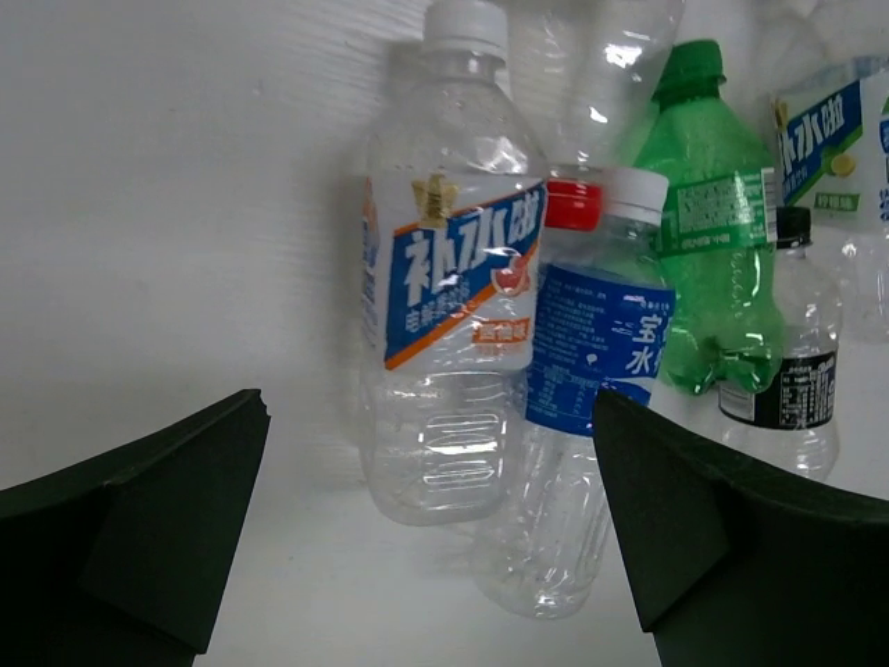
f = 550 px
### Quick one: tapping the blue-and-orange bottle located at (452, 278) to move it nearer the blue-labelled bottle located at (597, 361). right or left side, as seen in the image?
left

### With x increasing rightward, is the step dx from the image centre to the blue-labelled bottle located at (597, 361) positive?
yes

